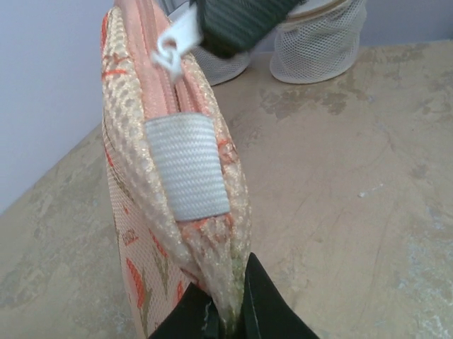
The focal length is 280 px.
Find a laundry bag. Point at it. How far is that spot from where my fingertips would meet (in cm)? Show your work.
Where the fingertips would meet: pixel (231, 268), depth ≈ 9.5 cm
Laundry bag: pixel (316, 42), depth ≈ 45.6 cm
Forward = object depth - fingertip depth = 45.6 - 9.5 = 36.1 cm
Right of the fingertips ≈ 14.7 cm
Down from the fingertips ≈ -24.7 cm
Total distance = √(forward² + right² + down²) = √(36.1² + 14.7² + (-24.7)²) = 46.1 cm
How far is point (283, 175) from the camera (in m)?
0.37
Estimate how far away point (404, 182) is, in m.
0.31
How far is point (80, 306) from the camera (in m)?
0.32
